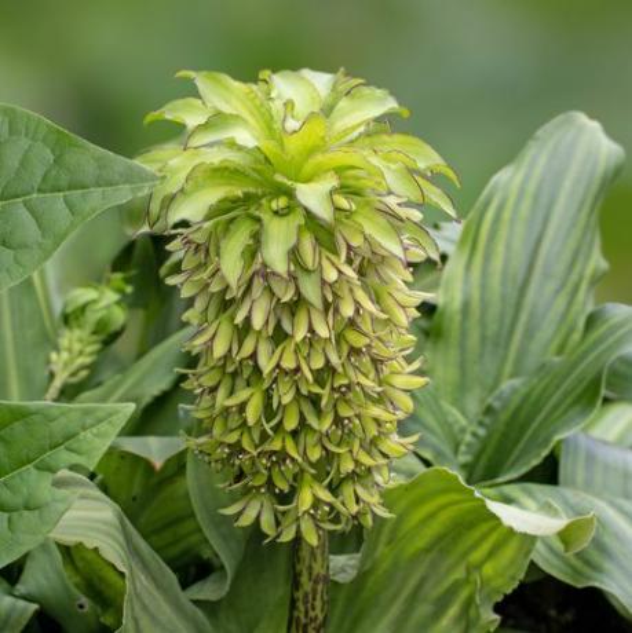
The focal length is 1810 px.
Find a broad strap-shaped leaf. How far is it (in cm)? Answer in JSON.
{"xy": [522, 264], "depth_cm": 85.6}
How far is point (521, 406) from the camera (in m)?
0.819
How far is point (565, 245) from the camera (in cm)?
85.1
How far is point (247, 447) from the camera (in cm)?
64.2
